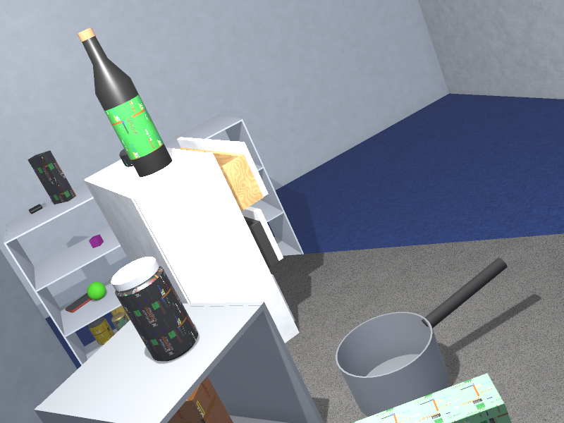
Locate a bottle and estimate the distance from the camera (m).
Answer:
(125, 111), 1.281 m

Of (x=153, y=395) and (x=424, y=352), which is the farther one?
(x=424, y=352)

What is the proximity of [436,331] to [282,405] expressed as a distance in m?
0.322

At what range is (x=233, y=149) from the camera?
53.68 inches

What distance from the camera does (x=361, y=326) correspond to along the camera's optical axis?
46.21 inches

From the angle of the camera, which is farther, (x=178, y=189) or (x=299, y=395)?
(x=178, y=189)

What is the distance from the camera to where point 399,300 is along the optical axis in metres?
1.374

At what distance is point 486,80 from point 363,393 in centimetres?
380.6

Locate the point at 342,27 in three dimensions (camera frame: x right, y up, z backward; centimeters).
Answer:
(41.4, 126.2, -451.0)

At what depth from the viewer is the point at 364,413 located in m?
1.100

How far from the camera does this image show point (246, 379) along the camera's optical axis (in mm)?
1150

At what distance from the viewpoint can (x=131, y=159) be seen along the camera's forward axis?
133.1cm

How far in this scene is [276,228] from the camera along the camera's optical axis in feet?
8.784

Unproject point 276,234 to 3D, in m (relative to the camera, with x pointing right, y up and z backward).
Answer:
(-0.025, -0.096, -2.736)

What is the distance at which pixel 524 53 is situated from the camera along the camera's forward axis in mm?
3995

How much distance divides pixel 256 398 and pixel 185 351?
9.68 inches

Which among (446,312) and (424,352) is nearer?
(424,352)

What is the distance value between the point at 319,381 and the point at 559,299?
458 millimetres
